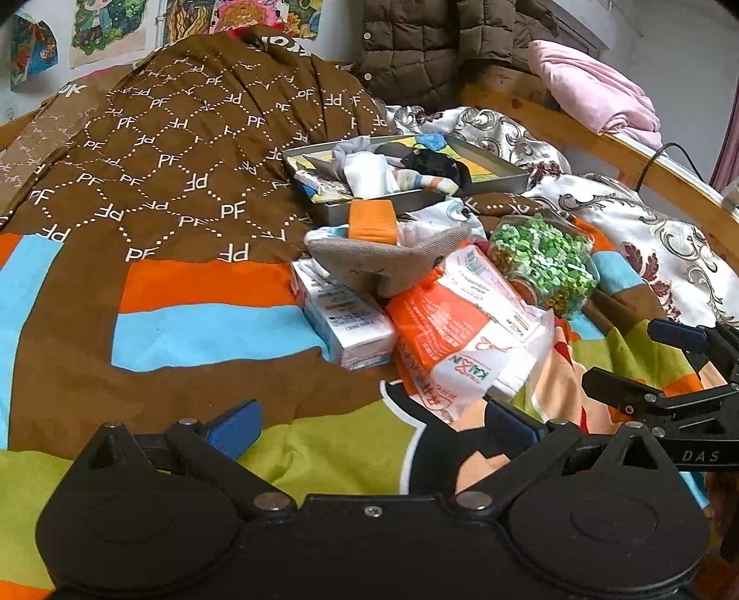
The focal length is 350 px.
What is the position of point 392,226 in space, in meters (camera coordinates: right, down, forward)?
(0.014, -0.073, 0.271)

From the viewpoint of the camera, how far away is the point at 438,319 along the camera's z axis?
26.2 cm

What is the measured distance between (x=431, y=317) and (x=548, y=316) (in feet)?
0.371

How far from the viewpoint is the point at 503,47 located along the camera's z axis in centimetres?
54.1

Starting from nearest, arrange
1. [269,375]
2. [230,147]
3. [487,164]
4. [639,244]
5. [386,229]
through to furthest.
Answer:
[269,375]
[386,229]
[639,244]
[230,147]
[487,164]

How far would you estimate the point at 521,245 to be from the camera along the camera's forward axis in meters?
0.357

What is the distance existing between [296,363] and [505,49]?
0.769 m

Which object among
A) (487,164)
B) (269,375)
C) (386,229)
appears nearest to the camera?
(269,375)

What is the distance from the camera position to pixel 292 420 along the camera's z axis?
193 mm

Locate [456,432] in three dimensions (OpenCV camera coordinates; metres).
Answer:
(0.049, 0.069, 0.197)

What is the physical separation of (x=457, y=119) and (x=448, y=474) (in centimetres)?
73.8

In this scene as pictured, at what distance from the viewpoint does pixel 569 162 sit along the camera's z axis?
0.557 meters

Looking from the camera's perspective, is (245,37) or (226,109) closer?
(226,109)

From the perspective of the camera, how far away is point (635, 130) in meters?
0.504

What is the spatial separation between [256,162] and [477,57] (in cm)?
52.8

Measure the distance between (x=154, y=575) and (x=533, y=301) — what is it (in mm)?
336

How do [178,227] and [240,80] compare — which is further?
[240,80]

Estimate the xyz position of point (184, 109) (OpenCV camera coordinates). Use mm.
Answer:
(-316, -346, 431)

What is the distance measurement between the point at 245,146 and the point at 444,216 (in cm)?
36.0

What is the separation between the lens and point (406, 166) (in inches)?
17.55

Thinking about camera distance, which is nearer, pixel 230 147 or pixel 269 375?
pixel 269 375

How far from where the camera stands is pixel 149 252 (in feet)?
0.901

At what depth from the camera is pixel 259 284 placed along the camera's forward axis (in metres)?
0.305
